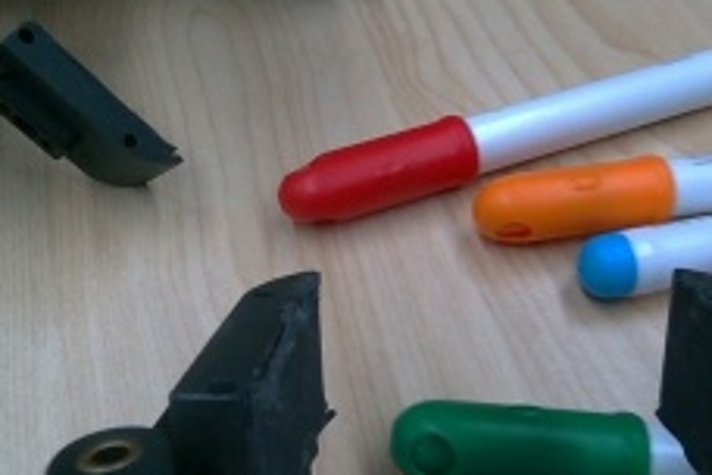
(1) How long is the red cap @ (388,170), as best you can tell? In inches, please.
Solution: 1.8 inches.
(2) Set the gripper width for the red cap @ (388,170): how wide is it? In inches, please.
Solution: 0.6 inches.
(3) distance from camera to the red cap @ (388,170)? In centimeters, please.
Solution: 15.6 centimeters.
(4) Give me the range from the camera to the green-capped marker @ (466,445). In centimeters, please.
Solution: 12.4 centimeters.
